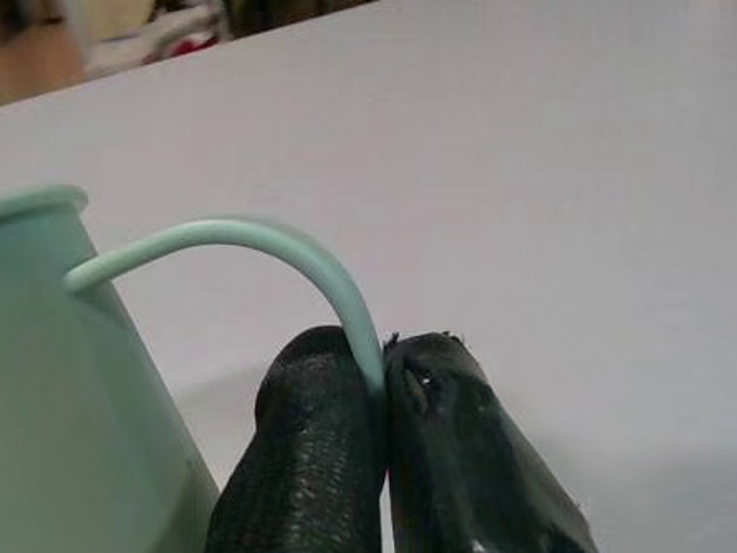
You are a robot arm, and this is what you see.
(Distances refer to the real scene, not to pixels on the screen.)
Q: Find the distance between point (476, 404) and point (70, 214).
A: 6.1 cm
Q: What's the z-distance of point (476, 404) from the camera?
A: 7.4 cm
Q: Estimate depth: point (70, 214).
A: 9.3 cm
Q: Give the depth of point (370, 538) relative to the camera.
A: 6.2 cm
Q: Point (348, 495) closer than point (75, 436)? Yes or no?
A: yes
Q: Compute the depth of point (390, 346) in camera coordinates.
A: 8.9 cm
